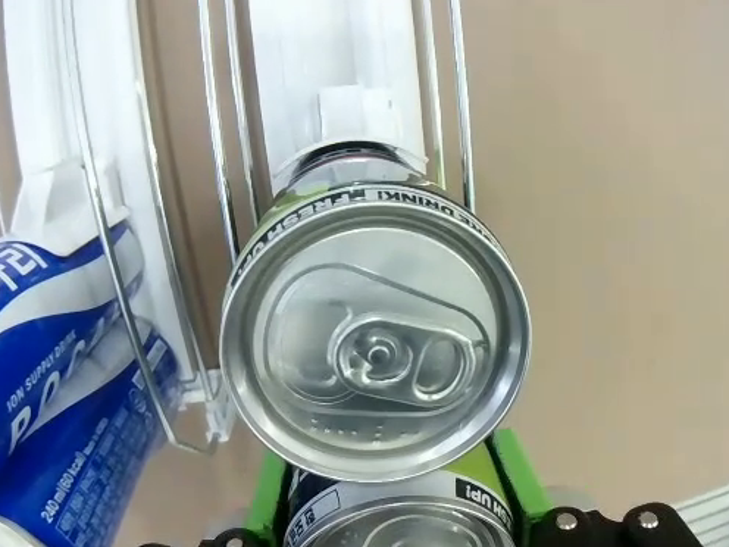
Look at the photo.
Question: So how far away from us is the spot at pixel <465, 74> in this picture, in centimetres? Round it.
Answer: ~21 centimetres.

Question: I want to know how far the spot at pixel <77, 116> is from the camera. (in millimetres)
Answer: ~203 millimetres.

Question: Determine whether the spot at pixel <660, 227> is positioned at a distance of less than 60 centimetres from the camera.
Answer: Yes.

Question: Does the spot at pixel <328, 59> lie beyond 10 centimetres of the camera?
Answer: Yes.

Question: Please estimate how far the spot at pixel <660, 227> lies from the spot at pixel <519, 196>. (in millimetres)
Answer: ~81 millimetres.

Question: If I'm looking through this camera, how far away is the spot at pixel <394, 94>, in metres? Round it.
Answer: ~0.21 metres.

